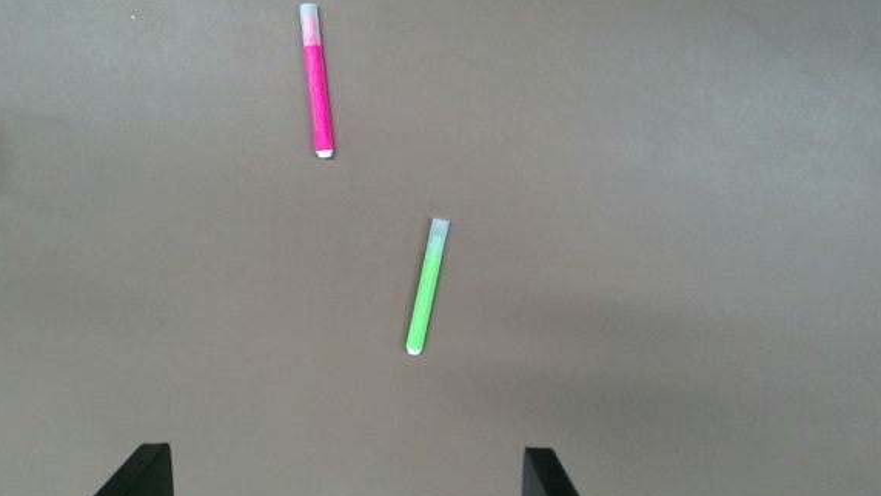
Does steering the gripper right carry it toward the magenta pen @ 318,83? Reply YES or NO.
NO
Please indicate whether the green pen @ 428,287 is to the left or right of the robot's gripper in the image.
right
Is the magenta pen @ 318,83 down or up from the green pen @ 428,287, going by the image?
up
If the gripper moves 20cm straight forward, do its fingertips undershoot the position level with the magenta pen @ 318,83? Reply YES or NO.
YES
